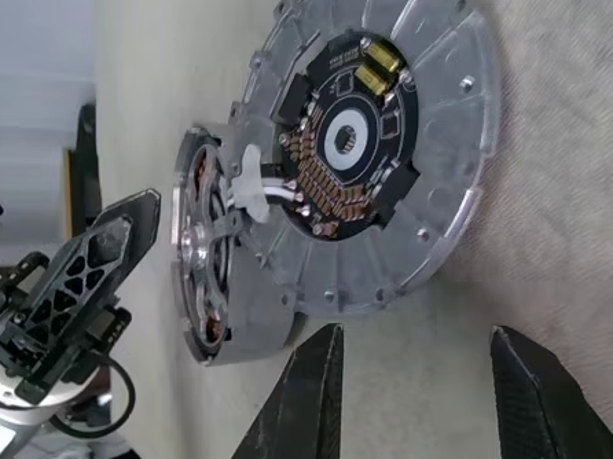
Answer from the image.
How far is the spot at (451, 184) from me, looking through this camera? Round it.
I'd estimate 12 cm.

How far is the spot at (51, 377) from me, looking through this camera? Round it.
I'd estimate 24 cm.

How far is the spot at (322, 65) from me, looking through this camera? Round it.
I'd estimate 15 cm.

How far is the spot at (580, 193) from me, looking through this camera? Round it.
I'd estimate 10 cm.

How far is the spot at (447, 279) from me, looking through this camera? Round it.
I'd estimate 13 cm.

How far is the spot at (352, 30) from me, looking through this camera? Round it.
I'd estimate 14 cm.

